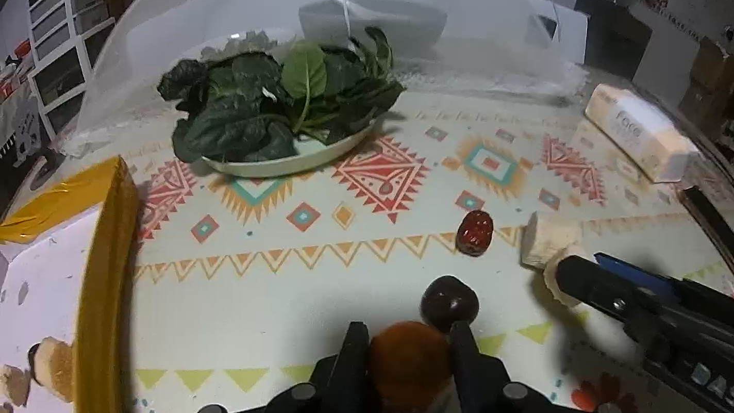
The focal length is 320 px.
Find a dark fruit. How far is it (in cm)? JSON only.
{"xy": [448, 302], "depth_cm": 14.5}
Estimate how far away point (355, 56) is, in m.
0.22
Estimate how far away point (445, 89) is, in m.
0.32
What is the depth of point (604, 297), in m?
0.11
